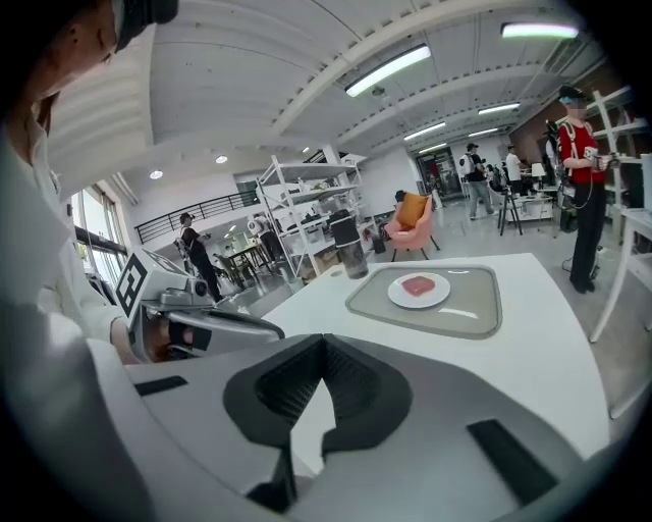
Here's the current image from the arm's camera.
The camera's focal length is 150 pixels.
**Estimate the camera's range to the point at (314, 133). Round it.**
2.9m

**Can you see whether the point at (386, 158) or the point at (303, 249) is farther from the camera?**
the point at (386, 158)

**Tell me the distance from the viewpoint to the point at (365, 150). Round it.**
4.3m

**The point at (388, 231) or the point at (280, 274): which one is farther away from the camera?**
the point at (280, 274)

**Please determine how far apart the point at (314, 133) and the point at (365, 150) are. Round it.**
2.2m

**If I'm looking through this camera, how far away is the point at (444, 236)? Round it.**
2.4m

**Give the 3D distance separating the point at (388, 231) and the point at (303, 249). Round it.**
1.3m

